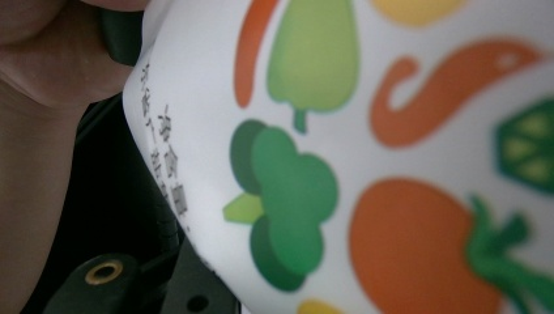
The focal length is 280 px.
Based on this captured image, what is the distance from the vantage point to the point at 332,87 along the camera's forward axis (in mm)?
46

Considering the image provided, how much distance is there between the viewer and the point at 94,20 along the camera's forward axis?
0.101 meters

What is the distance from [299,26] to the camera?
48 millimetres

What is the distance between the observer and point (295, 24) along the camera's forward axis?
0.048 m
